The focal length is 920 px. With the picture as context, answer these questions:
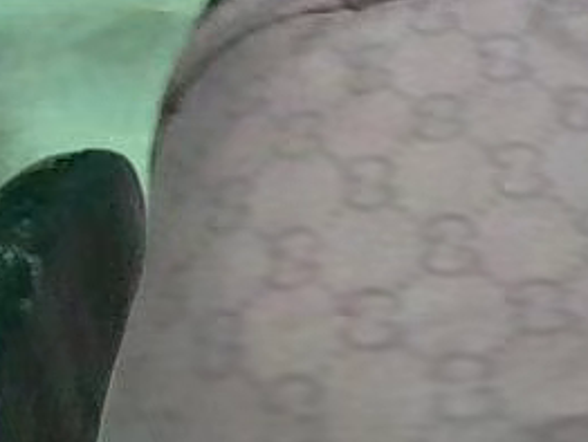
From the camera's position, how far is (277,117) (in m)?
0.23

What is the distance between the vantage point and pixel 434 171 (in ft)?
0.67

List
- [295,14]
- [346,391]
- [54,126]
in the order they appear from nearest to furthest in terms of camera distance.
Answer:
1. [346,391]
2. [295,14]
3. [54,126]

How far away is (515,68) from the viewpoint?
218 millimetres

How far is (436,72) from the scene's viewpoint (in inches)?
8.76

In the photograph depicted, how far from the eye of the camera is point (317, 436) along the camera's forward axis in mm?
173

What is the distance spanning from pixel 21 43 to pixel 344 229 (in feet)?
2.48

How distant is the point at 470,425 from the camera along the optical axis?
16.5 centimetres

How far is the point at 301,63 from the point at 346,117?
0.03 metres

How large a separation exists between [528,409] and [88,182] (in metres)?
0.10

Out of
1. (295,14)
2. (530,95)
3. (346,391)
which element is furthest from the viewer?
(295,14)

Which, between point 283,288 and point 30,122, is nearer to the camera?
point 283,288

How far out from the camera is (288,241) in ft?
0.67

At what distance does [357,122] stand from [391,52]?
2.5 centimetres

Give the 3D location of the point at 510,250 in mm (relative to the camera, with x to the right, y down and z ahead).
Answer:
(45, 6, 188)

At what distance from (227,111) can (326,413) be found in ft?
0.33

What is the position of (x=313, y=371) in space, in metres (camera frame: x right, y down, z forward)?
(0.004, 0.029, 0.181)

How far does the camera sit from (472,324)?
179mm

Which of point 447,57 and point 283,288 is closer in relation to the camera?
point 283,288

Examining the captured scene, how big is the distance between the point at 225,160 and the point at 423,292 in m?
0.07

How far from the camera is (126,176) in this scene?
10.4cm

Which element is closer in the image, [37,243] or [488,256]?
[37,243]

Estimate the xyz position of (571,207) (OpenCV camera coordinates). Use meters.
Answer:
(0.060, -0.003, 0.192)
